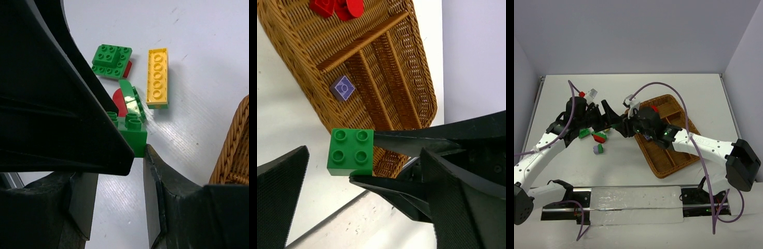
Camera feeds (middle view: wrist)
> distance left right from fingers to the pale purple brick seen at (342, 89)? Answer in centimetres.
For the pale purple brick seen at (342, 89): 5 cm to the left.
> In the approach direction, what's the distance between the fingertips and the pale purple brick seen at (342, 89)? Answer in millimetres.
Roughly 196 mm ahead of the tips.
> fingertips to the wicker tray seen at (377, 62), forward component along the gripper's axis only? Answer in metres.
0.30 m ahead.
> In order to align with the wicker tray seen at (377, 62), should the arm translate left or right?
Looks like right.
